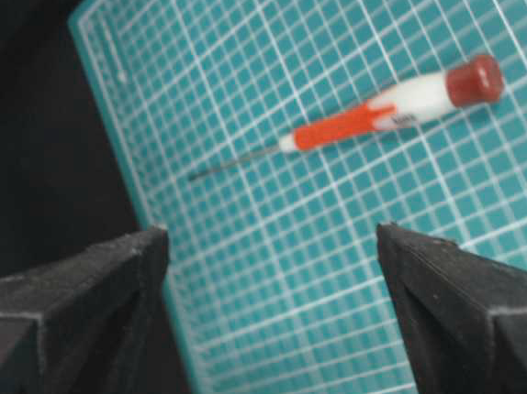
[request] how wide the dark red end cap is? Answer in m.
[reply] 0.021 m.
